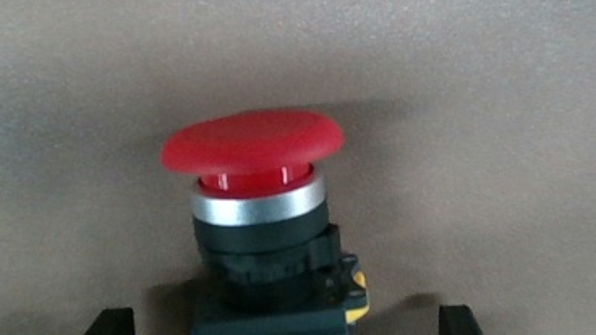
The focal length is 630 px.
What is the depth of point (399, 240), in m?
0.156
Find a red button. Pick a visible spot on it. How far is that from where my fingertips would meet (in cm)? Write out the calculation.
Where the fingertips would meet: at (286, 327), depth ≈ 16.4 cm
Red button: at (253, 143), depth ≈ 12.9 cm
Ahead = object depth - fingertip depth = 12.9 - 16.4 = -3.5 cm
Right of the fingertips ≈ -0.4 cm
Down from the fingertips ≈ -5.1 cm
Total distance = √(ahead² + right² + down²) = √((-3.5)² + (-0.4)² + (-5.1)²) = 6.2 cm
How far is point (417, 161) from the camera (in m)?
0.154
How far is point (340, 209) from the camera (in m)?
0.155
